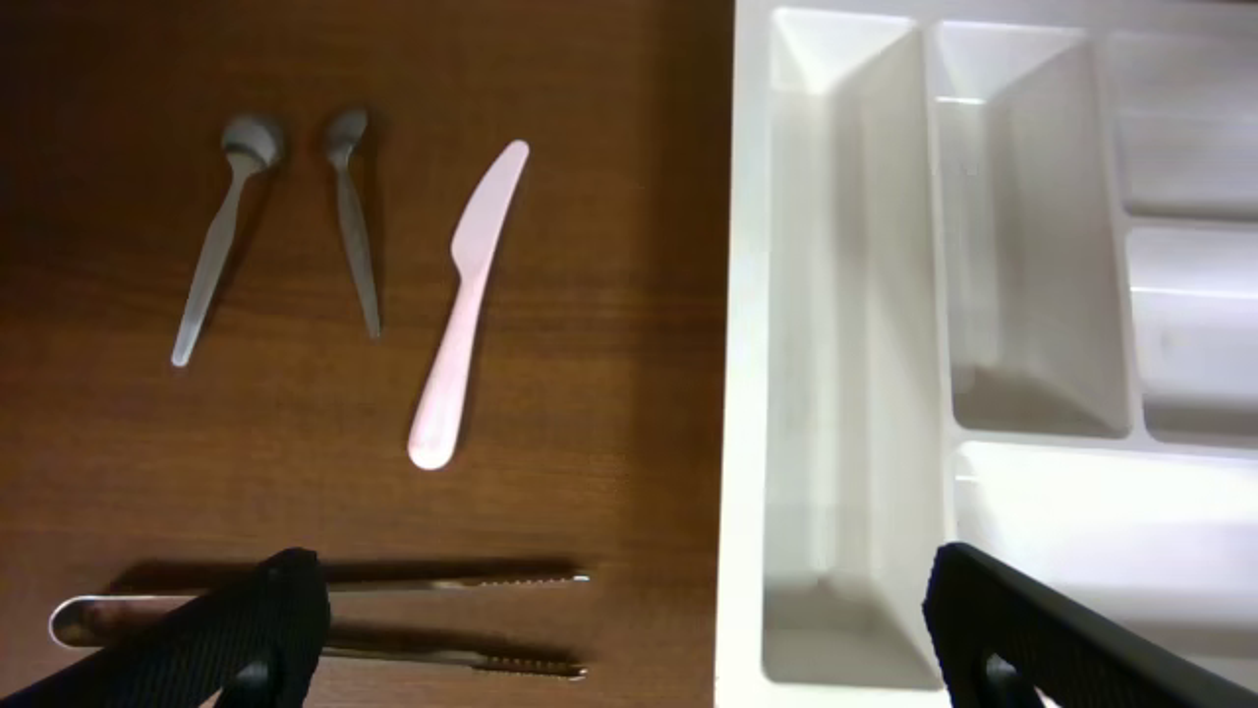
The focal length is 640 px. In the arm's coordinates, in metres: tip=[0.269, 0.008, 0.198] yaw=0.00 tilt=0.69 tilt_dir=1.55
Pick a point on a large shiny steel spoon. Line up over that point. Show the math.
Large shiny steel spoon: at (250, 134)
Where the gripper would land: (618, 533)
Error right in the picture: about -0.193 m
Error up in the picture: about 0.196 m
Picture right, in the arm's axes = (cos(yaw), sin(yaw)) = (cos(0.00), sin(0.00)) = (1.000, 0.000)
Picture up, in the arm's axes = (-sin(yaw), cos(yaw)) = (0.000, 1.000)
Move = error right * picture right + error up * picture up = -0.193 * (1.000, 0.000) + 0.196 * (0.000, 1.000) = (-0.193, 0.196) m
New position = tip + move = (0.269, 0.008) + (-0.193, 0.196) = (0.076, 0.204) m
Distance to move = sqrt((-0.193)^2 + 0.196^2) = 0.275 m
Lined up before moving (within 0.02 m)? 0.275 >= 0.02, so no
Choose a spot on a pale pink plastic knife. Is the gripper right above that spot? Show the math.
Pale pink plastic knife: at (435, 431)
Where the gripper would land: (618, 533)
Error right in the picture: about -0.087 m
Error up in the picture: about 0.046 m
Picture right, in the arm's axes = (cos(yaw), sin(yaw)) = (cos(0.00), sin(0.00)) = (1.000, 0.000)
Picture up, in the arm's axes = (-sin(yaw), cos(yaw)) = (0.000, 1.000)
Move = error right * picture right + error up * picture up = -0.087 * (1.000, 0.000) + 0.046 * (0.000, 1.000) = (-0.087, 0.046) m
New position = tip + move = (0.269, 0.008) + (-0.087, 0.046) = (0.182, 0.054) m
Distance to move = sqrt((-0.087)^2 + 0.046^2) = 0.098 m
Lined up (within 0.02 m)? 0.098 >= 0.02, so no
